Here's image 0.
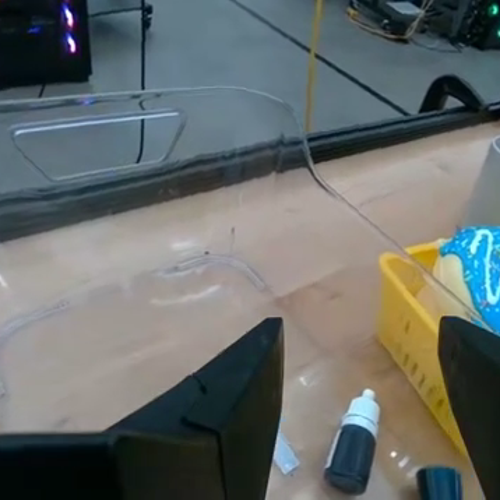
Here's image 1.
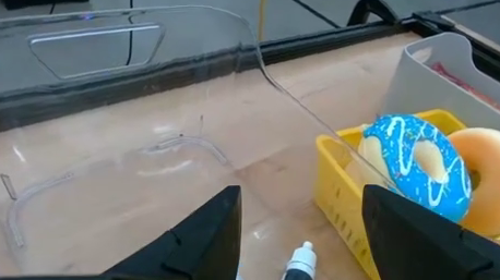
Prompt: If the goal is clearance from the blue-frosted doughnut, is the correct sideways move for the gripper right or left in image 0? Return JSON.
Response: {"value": "left"}

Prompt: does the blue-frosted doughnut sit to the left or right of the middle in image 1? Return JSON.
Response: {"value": "right"}

